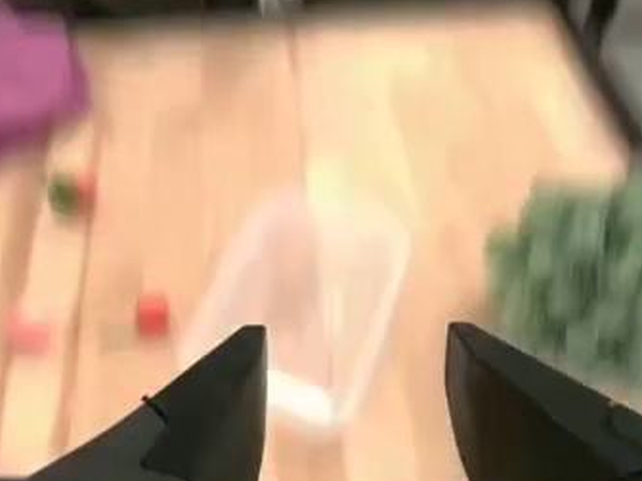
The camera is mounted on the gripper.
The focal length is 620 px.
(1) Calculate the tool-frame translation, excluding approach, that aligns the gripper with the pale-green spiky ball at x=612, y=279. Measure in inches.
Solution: It's 6.6 inches to the right and 3.3 inches down in the gripper's frame.
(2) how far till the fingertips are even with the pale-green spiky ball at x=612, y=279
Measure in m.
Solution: Something like 0.222 metres.
